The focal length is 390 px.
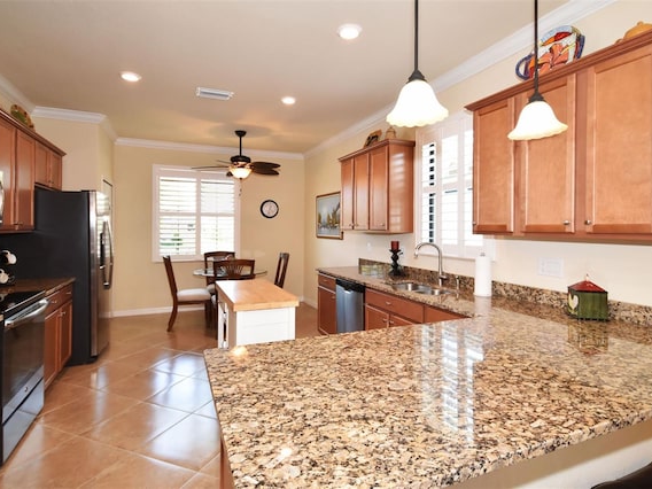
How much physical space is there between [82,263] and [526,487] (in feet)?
13.2

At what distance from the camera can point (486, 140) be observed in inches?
102

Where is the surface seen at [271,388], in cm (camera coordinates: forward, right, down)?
(114, -16, 42)

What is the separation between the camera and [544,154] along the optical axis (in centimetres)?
219

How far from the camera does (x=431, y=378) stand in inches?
47.8

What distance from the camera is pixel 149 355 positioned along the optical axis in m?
4.23

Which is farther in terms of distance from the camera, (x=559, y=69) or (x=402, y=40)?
(x=402, y=40)

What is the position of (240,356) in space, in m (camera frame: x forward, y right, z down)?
(1.44, -0.31, 0.41)

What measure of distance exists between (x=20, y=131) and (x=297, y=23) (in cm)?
259

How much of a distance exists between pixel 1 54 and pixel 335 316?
12.2ft

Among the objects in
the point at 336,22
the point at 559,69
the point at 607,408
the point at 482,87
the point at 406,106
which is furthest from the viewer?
the point at 482,87

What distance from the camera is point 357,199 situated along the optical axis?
452 cm

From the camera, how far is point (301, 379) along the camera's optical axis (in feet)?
3.99

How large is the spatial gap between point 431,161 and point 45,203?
3711mm

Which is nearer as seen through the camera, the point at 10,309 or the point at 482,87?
the point at 10,309

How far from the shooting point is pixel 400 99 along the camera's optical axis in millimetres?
1594

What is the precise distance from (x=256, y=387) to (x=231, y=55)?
9.31 feet

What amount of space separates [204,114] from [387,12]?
2839 millimetres

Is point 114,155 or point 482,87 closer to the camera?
point 482,87

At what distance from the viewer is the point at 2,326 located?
2234 millimetres

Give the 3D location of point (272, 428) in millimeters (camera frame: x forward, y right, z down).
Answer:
(906, -124, 429)

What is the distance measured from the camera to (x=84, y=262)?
3.83 metres

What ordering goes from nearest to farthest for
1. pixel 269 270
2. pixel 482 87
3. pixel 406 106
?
pixel 406 106, pixel 482 87, pixel 269 270
